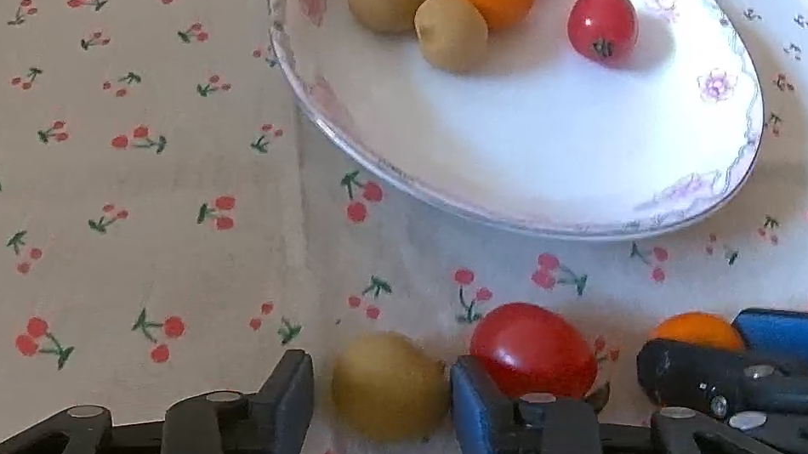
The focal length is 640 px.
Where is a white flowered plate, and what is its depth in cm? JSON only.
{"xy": [686, 201], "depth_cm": 18.3}
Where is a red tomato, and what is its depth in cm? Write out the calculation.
Location: (532, 349)
Opposite edges: (468, 348), (593, 352)
Size in the image = sqrt((593 - 468)**2 + (352 - 348)**2) = 125 px
Physical size ~ 3.2 cm
Distance = focal length * physical size / size in the image = 640 * 3.2 / 125 = 16.4 cm
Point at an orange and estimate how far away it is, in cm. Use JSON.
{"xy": [696, 328], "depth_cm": 16.5}
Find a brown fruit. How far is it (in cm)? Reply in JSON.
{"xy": [389, 386], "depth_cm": 14.6}
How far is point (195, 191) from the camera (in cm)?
20.0
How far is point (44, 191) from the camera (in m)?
0.192
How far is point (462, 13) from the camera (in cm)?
21.6
